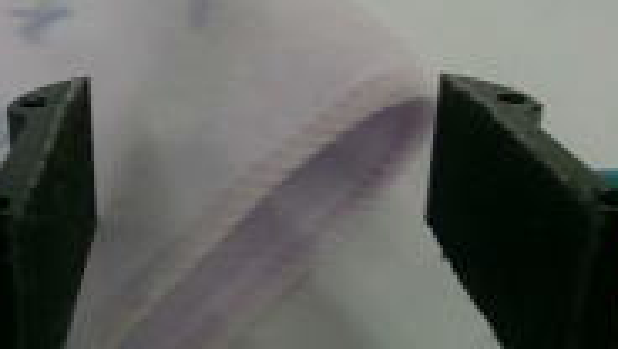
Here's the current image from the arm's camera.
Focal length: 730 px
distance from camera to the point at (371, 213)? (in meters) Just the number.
0.110
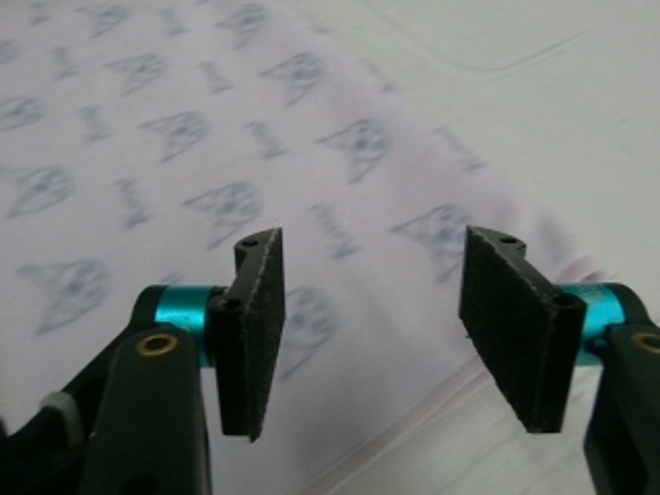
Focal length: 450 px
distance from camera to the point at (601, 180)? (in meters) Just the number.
0.189
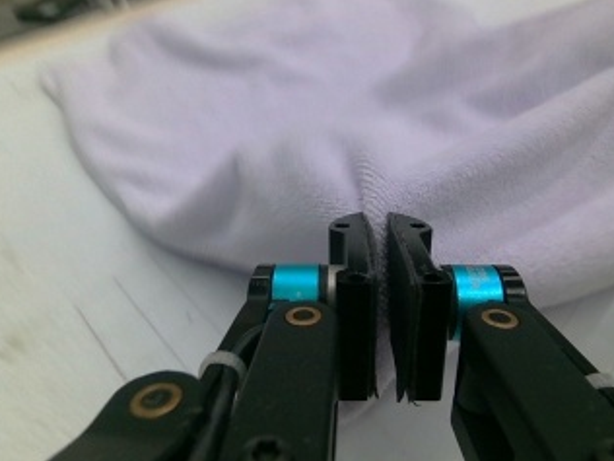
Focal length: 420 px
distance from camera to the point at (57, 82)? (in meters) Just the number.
0.332
